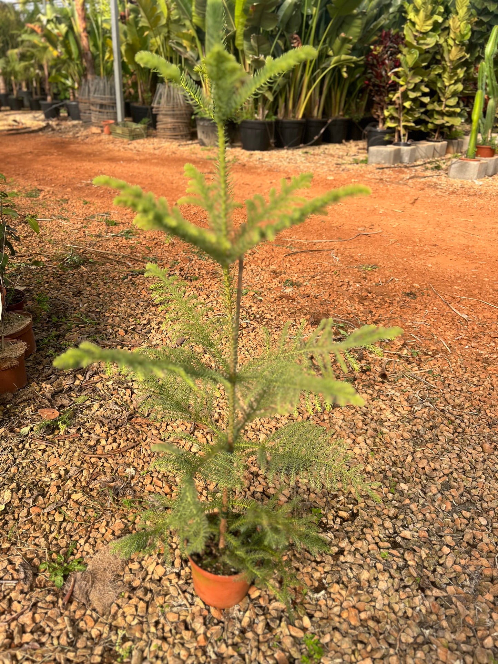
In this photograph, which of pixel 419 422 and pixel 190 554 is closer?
pixel 190 554

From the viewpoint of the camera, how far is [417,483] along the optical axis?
1.91 meters

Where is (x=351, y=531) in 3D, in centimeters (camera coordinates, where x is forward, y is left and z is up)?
(173, -35, -69)

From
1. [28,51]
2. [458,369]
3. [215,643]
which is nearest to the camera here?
[215,643]

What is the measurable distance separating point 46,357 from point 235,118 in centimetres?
548

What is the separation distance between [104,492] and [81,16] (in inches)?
392

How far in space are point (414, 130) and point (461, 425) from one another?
6.26m

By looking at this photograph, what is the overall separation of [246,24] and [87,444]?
22.1 ft

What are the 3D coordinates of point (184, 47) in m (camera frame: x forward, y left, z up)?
(8.03, 1.04, 4.59)

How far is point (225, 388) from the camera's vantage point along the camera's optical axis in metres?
1.31

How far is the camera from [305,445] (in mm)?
1495

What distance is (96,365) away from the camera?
251 cm

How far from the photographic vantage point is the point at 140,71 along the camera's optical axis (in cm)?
938

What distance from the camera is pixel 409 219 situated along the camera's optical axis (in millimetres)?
4531

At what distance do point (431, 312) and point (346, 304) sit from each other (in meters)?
0.51

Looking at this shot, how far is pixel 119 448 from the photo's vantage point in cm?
205

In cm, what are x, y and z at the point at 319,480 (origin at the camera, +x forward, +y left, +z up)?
(154, -22, -46)

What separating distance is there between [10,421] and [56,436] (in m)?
0.23

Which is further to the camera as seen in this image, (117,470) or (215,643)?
(117,470)

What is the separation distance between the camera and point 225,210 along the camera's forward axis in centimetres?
109

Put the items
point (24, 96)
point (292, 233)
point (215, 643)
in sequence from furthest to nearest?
point (24, 96), point (292, 233), point (215, 643)

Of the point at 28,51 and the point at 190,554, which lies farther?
the point at 28,51

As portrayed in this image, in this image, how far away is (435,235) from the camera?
4168 mm
